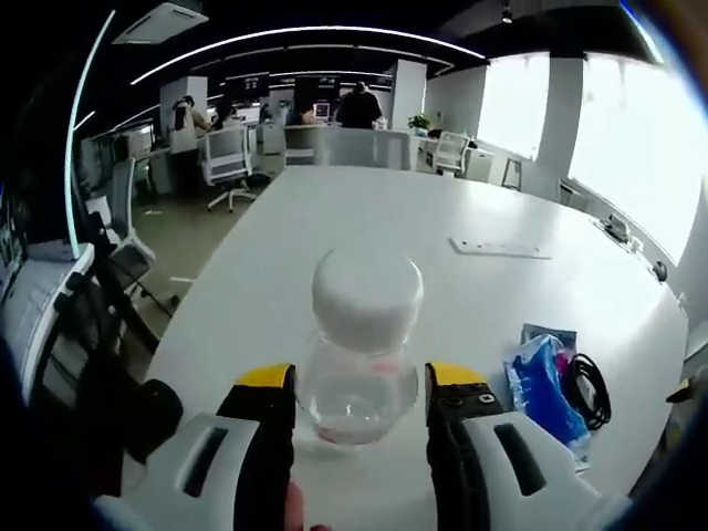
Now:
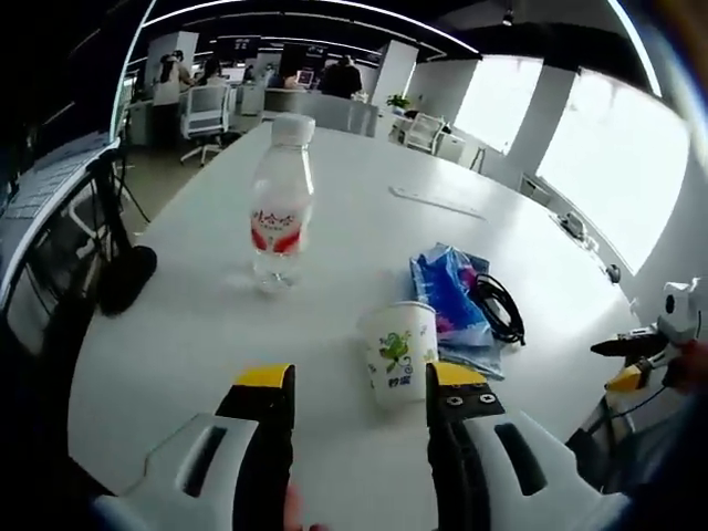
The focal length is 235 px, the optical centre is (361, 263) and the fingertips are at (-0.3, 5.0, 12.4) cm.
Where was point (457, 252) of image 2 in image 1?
[552, 340]
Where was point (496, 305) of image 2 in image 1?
[585, 385]
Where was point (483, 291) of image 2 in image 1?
[573, 371]
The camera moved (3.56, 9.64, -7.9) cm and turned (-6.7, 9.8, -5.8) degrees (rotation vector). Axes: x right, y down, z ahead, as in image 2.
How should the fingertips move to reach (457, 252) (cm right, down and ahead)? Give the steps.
In image 1: (552, 340)
Lens distortion: too large to triangulate
Depth ≈ 31.1 cm
Right of the camera ≈ 13.6 cm
Down from the camera ≈ -1.6 cm
From the fingertips = (right, down, depth) - fingertips = (13.6, -1.6, 31.1) - (-0.3, 5.0, 12.4) = (13.9, -6.6, 18.7) cm
Is that point where the fingertips would close? no
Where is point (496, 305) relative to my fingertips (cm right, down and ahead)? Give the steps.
In image 1: (585, 385)
Lens distortion: too large to triangulate
Depth ≈ 30.2 cm
Right of the camera ≈ 20.0 cm
Down from the camera ≈ 6.2 cm
From the fingertips = (right, down, depth) - fingertips = (20.0, 6.2, 30.2) - (-0.3, 5.0, 12.4) = (20.3, 1.2, 17.8) cm
Is that point where the fingertips would close? no
